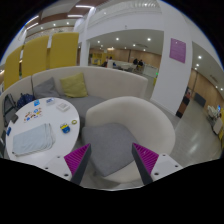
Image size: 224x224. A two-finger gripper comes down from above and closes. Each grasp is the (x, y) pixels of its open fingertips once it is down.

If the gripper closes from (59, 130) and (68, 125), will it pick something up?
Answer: Yes

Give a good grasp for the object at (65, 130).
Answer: [[59, 131], [71, 127]]

